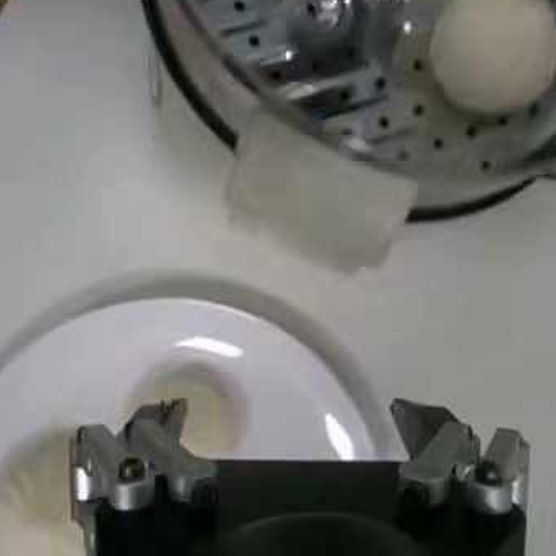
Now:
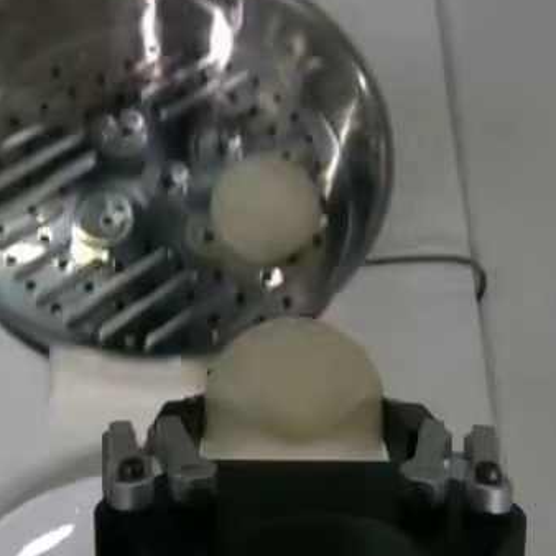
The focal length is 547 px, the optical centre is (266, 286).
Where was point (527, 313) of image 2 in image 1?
out of view
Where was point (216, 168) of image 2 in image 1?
out of view
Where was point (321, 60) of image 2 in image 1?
out of view
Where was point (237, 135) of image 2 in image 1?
out of view
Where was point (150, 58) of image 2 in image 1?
out of view
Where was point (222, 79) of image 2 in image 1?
out of view
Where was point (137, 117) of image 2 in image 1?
out of view
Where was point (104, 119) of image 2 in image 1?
out of view
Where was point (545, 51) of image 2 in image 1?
out of view
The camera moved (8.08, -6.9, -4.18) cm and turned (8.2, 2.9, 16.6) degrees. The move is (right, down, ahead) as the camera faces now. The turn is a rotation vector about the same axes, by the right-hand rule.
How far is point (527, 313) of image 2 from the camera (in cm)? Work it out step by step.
Match in image 1: out of view, so can't triangulate
Depth by eye ≈ 57.4 cm
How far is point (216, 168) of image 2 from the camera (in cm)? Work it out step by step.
Match in image 1: out of view, so can't triangulate
Depth by eye ≈ 40.7 cm
